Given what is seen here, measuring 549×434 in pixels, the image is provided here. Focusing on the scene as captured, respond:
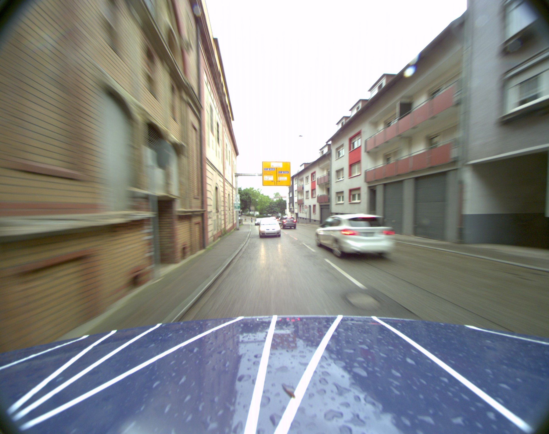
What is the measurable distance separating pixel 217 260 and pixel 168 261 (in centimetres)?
179

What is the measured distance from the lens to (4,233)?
184 cm

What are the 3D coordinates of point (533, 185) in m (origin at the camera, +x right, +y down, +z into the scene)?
(12.37, -1.61, 9.26)

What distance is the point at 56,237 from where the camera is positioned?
2158mm

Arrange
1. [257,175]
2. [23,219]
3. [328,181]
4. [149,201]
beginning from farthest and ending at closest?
[328,181] > [257,175] > [149,201] > [23,219]

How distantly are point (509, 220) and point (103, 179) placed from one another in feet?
50.9

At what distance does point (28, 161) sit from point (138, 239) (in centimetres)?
227

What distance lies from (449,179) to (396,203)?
4225 mm

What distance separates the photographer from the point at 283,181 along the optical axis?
23.3 meters

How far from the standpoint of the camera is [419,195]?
40.1 ft

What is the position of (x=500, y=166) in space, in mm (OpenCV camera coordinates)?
(10619, -2485, 9092)

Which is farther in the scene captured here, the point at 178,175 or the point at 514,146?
the point at 514,146

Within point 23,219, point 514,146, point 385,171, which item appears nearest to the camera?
point 23,219

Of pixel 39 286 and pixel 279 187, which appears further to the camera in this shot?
pixel 279 187

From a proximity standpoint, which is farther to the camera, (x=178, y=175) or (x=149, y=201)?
(x=178, y=175)

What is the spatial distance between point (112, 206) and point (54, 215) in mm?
1511

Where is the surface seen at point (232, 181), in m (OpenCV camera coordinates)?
(-4.95, -4.26, 22.01)

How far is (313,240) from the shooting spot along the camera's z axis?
494 inches

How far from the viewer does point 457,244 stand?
9.76 meters

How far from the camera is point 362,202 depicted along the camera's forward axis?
61.3ft

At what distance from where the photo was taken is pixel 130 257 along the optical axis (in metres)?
3.81

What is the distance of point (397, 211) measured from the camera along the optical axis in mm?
14222

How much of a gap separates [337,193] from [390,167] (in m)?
10.4
